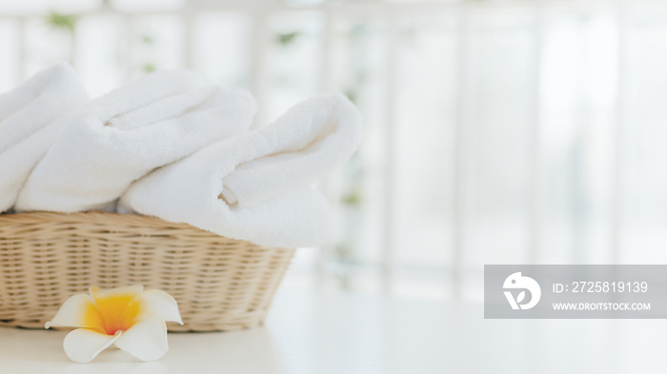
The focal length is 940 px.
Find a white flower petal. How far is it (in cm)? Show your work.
Pixel: (87, 344)
Opposite edges: (64, 348), (121, 335)
Size in pixels = sqrt((121 - 64)**2 + (348 - 335)**2) = 58 px
Actual size ~ 3.2 cm
Distance from the camera = focal length * actual size / size in pixels = 940 * 3.2 / 58 = 51.9 cm
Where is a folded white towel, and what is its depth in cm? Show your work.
Pixel: (258, 178)
Opposite edges: (123, 210), (359, 140)
Size in pixels = sqrt((359 - 123)**2 + (210 - 140)**2) = 246 px
Actual size ~ 14.3 cm
Distance from the camera = focal length * actual size / size in pixels = 940 * 14.3 / 246 = 54.6 cm
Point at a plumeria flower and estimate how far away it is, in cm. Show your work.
Pixel: (117, 322)
Opposite edges: (46, 327), (180, 317)
Size in pixels = sqrt((180 - 46)**2 + (327 - 317)**2) = 134 px
Actual size ~ 7.6 cm
Distance from the camera = focal length * actual size / size in pixels = 940 * 7.6 / 134 = 53.3 cm
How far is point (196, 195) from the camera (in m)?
0.517
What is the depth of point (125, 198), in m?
0.560
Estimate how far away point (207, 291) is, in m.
0.570
